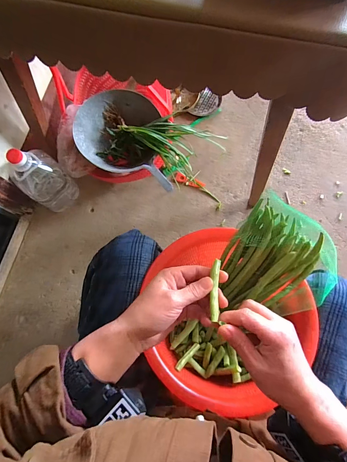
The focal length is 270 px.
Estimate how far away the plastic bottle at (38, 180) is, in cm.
76.2
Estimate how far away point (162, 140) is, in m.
0.715
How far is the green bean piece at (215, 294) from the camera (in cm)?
31.0
